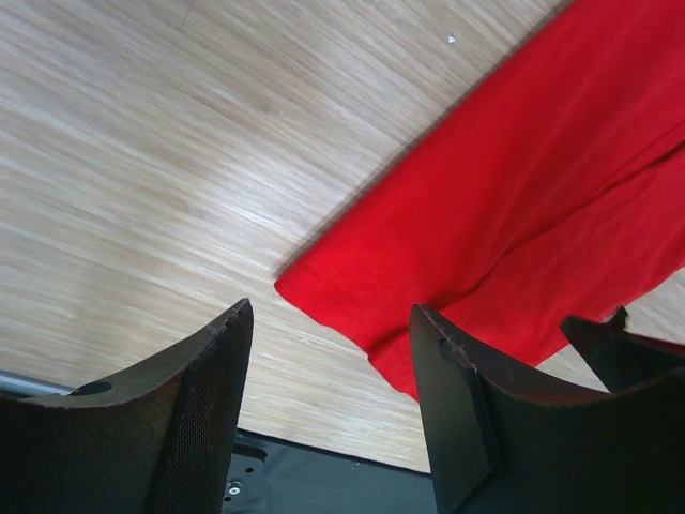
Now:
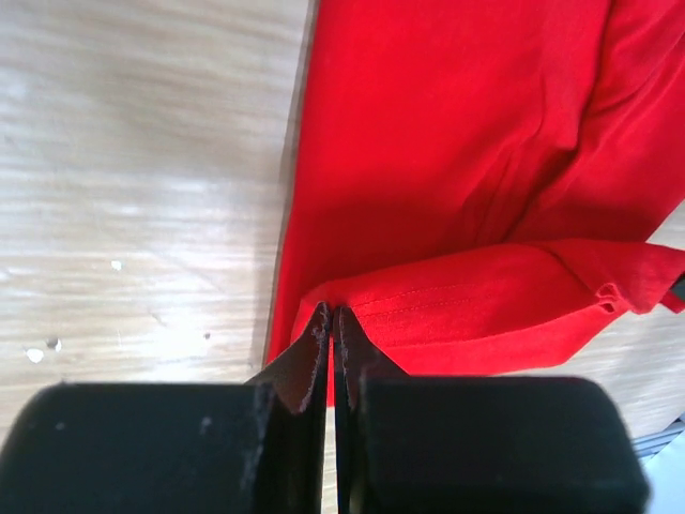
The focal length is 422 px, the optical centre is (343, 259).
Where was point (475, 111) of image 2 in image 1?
out of view
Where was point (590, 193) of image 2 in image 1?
out of view
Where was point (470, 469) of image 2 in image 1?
on the gripper
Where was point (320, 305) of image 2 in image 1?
on the gripper
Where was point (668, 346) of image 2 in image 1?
out of view
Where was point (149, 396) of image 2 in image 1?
on the gripper
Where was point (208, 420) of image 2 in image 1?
on the gripper
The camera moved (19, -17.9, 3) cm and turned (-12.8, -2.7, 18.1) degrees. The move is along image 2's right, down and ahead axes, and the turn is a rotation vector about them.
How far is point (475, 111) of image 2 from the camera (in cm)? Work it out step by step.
In image 1: out of view, so can't triangulate
Depth ≈ 18.1 cm
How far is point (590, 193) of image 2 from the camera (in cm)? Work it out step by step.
In image 1: out of view, so can't triangulate
Depth ≈ 22.8 cm
